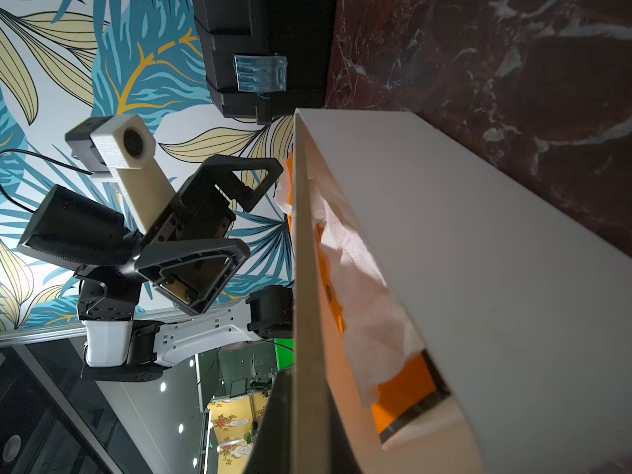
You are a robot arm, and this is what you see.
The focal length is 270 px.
<question>I need to know: is point column 495, row 175 over 12 centimetres from the camera?
(a) No
(b) Yes</question>
<answer>b</answer>
<question>I need to know: is point column 561, row 49 over 5 centimetres from the camera?
(a) No
(b) Yes</question>
<answer>b</answer>
<question>I need to know: is point column 587, row 110 over 20 centimetres from the camera?
(a) No
(b) Yes</question>
<answer>a</answer>
<question>I need to know: is point column 14, row 168 over 40 centimetres from the camera?
(a) Yes
(b) No</question>
<answer>a</answer>
<question>I need to know: is point column 472, row 154 over 30 centimetres from the camera?
(a) Yes
(b) No</question>
<answer>b</answer>
<question>I need to know: is point column 239, row 147 over 50 centimetres from the camera?
(a) Yes
(b) No</question>
<answer>a</answer>
